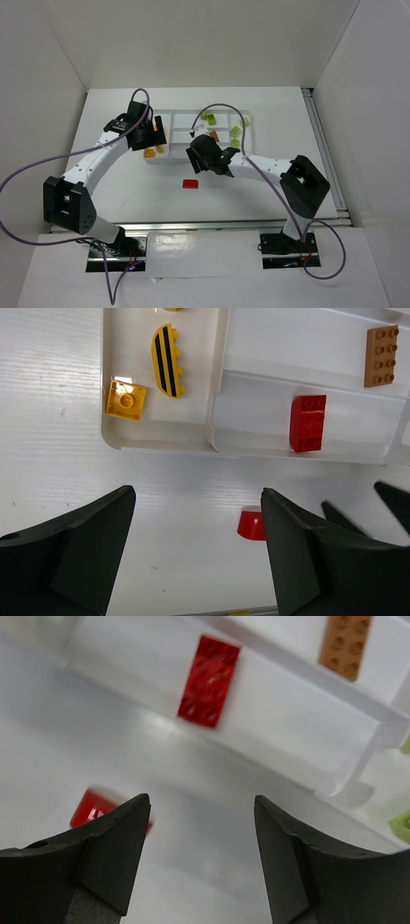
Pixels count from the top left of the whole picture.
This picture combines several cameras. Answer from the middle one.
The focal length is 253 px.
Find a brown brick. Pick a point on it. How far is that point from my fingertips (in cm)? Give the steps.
Where the fingertips would meet: at (194, 492), depth ≈ 14.9 cm
Brown brick: at (379, 356), depth ≈ 28.6 cm
Forward = object depth − fingertip depth = 28.6 − 14.9 = 13.7 cm
Right of the fingertips ≈ 20.7 cm
Down from the fingertips ≈ -14.1 cm
Distance = √(forward² + right² + down²) = √(13.7² + 20.7² + (-14.1)²) = 28.5 cm
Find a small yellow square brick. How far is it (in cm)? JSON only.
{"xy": [125, 399], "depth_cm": 23.7}
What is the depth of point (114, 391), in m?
0.231
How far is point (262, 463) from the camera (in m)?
0.310
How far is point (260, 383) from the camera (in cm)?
27.7
